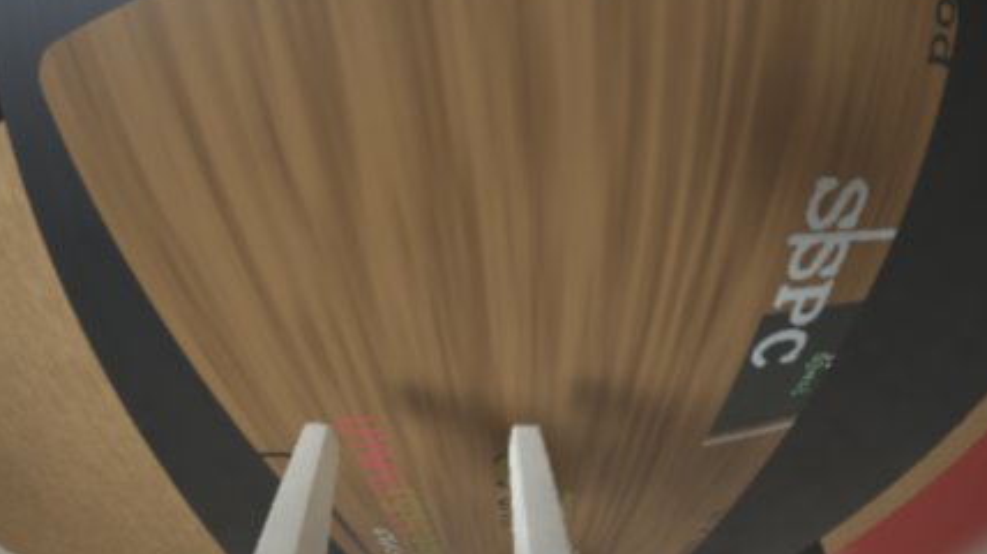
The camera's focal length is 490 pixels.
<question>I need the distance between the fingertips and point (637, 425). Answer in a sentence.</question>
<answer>The gap between the jaw tips and point (637, 425) is about 90 millimeters.</answer>
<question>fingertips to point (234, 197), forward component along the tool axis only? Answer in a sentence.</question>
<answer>For the fingertips to be even with point (234, 197), the arm must advance 21 millimeters.</answer>
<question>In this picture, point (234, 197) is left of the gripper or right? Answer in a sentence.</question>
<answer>To line up with point (234, 197), the gripper must shift left.</answer>
